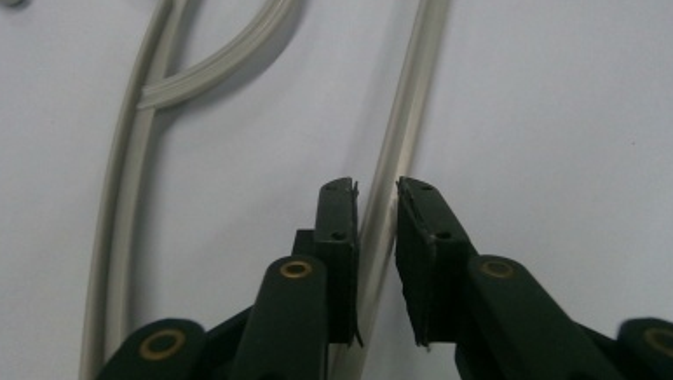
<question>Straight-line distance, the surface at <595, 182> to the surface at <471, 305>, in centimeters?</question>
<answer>9.3 cm.</answer>
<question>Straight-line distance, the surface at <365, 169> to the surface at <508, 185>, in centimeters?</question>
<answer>5.2 cm.</answer>
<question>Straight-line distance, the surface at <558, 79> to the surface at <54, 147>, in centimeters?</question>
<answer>18.5 cm.</answer>
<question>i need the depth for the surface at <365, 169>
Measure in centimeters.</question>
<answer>11.7 cm.</answer>
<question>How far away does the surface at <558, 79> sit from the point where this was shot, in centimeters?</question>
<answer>14.2 cm.</answer>
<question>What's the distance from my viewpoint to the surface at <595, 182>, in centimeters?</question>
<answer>13.0 cm.</answer>
